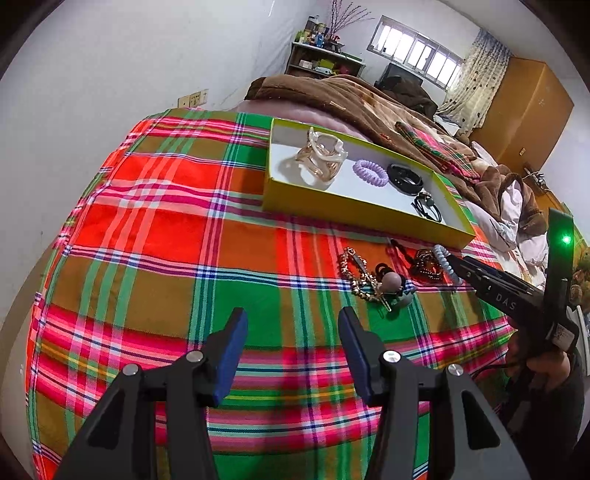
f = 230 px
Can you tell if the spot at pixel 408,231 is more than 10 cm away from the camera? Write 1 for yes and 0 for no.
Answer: 1
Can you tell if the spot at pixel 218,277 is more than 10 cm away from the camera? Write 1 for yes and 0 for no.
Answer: 1
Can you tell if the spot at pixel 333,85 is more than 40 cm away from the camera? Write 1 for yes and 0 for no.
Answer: 1
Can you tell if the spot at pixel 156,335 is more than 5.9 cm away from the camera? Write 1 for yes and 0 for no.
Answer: 1
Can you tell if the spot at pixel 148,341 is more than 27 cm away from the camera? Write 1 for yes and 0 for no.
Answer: 0
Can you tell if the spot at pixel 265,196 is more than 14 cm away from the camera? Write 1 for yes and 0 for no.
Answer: 1
